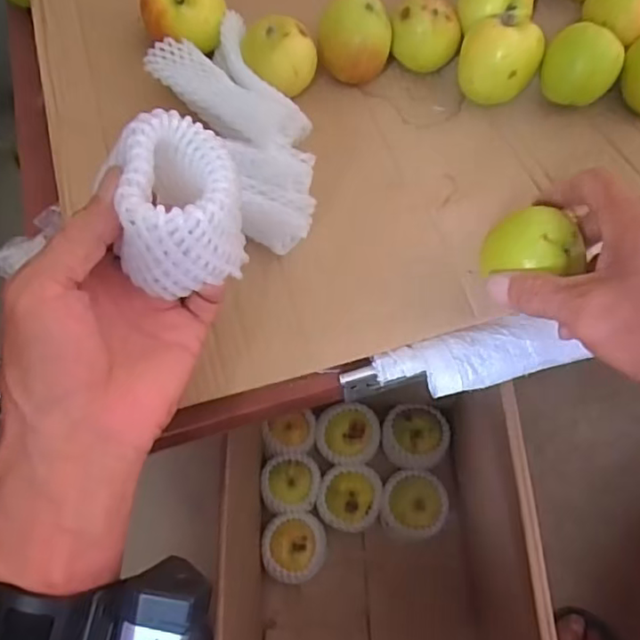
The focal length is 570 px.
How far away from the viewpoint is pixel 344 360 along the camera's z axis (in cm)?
37.7

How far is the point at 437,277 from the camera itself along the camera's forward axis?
0.394 meters

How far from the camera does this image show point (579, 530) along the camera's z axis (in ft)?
2.438

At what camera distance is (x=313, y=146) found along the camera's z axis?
43.4 centimetres

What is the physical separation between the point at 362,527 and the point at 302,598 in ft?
0.376

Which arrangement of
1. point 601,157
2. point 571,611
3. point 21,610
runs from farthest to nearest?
point 571,611, point 601,157, point 21,610

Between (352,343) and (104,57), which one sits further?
(104,57)

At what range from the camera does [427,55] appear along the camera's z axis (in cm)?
46.1

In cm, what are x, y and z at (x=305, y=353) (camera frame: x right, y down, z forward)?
(-0.9, 2.2, 37.4)

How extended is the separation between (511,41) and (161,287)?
0.327 m

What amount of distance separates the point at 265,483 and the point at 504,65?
51.7 centimetres

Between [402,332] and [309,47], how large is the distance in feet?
0.766

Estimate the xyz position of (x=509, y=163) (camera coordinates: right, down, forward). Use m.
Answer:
(0.144, -0.119, 0.435)

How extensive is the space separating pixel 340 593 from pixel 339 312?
17.99 inches

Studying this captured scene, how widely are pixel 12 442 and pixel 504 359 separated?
279 millimetres

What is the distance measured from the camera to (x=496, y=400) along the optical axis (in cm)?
55.2

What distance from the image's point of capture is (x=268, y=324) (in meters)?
0.377

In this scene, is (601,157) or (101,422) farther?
(601,157)

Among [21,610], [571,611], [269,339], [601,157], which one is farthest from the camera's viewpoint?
[571,611]

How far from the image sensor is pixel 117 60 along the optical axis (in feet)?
1.551

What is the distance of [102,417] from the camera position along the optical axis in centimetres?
24.7

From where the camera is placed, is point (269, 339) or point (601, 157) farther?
point (601, 157)

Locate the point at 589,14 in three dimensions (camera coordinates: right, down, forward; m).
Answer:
(0.213, -0.241, 0.451)
